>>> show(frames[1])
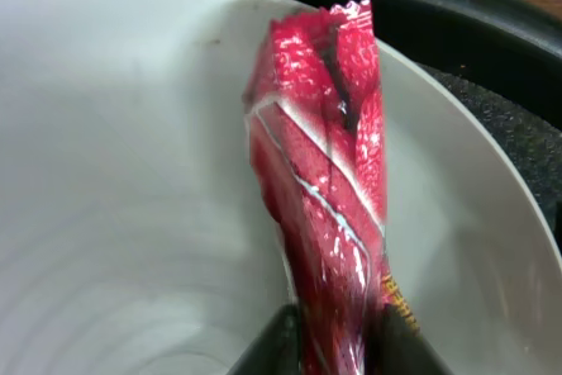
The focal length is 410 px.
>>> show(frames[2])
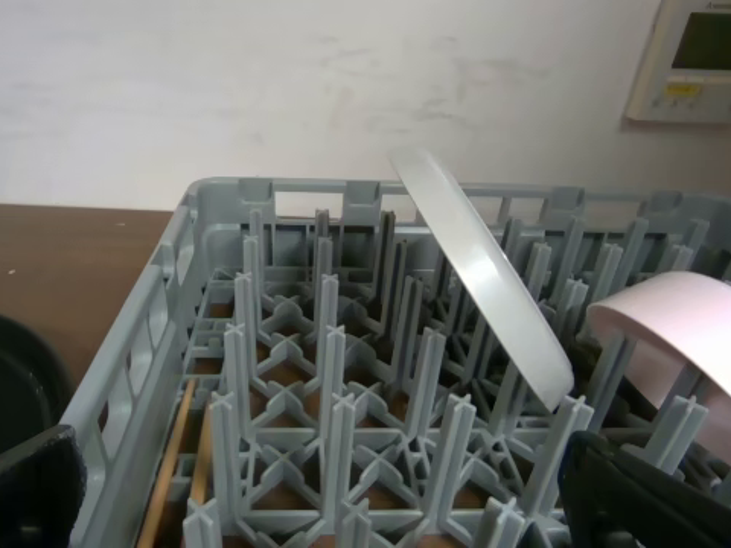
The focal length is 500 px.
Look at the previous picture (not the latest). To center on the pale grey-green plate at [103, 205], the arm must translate left.
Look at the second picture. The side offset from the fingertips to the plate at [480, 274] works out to 2.9 in right.
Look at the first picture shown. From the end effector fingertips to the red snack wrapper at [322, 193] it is 1.4 in.
